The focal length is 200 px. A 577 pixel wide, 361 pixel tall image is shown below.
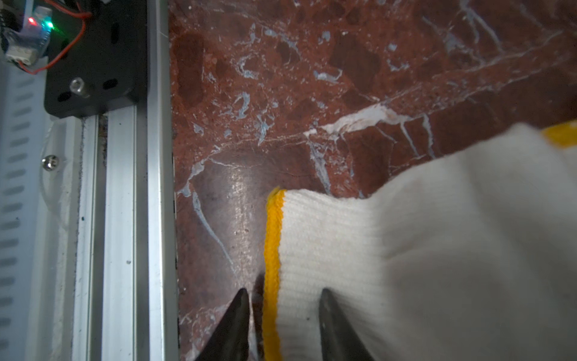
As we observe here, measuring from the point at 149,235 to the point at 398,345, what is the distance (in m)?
0.14

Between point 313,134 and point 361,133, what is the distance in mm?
25

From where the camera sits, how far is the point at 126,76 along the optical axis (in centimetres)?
13.0

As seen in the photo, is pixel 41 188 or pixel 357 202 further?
pixel 41 188

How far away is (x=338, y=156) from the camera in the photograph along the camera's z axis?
10.9 cm

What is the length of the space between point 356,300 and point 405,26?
0.14 metres

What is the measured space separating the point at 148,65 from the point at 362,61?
0.14 m

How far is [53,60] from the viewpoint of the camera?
0.443ft

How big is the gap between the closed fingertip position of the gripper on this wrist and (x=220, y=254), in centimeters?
4.0

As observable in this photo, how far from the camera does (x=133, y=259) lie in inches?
4.71

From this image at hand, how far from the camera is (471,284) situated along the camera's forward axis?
0.281ft

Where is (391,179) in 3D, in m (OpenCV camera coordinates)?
(0.056, -0.001, 0.103)

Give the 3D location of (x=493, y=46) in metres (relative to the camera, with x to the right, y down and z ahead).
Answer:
(0.109, -0.065, 0.104)

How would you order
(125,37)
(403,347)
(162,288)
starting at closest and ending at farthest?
(403,347) < (162,288) < (125,37)

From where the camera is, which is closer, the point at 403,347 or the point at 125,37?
the point at 403,347

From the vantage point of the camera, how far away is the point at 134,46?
134mm

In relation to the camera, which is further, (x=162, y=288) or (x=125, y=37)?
(x=125, y=37)

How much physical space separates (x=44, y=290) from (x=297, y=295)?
15.5 cm

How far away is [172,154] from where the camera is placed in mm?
127

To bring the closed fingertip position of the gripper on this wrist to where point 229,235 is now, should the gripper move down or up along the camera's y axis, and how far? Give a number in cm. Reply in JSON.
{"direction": "up", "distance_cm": 2.3}

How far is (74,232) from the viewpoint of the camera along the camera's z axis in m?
0.13

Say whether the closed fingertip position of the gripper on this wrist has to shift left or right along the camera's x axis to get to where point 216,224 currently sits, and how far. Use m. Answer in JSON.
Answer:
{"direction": "left", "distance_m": 0.038}

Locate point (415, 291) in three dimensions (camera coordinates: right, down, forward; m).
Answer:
(0.059, 0.045, 0.089)

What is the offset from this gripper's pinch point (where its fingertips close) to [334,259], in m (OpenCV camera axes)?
(0.024, -0.017, 0.000)

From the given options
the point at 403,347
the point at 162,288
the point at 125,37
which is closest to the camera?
the point at 403,347

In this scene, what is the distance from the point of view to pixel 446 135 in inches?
4.00
